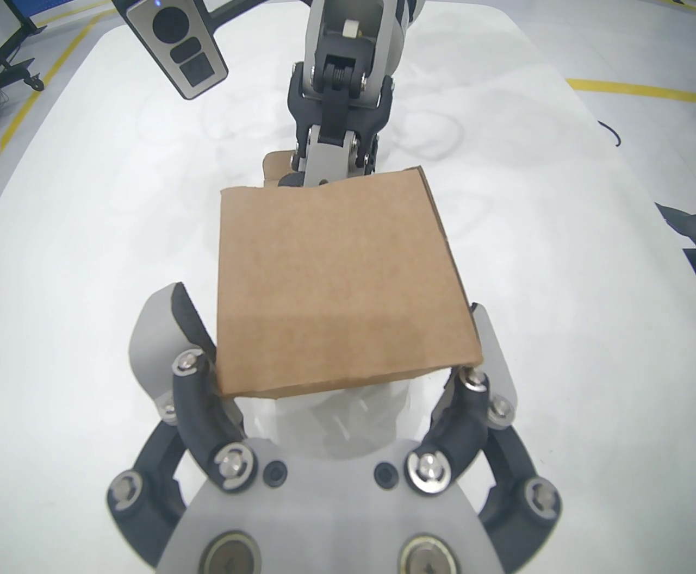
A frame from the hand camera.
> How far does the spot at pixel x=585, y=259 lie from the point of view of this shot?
0.177 m
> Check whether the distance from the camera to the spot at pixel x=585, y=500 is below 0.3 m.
Yep
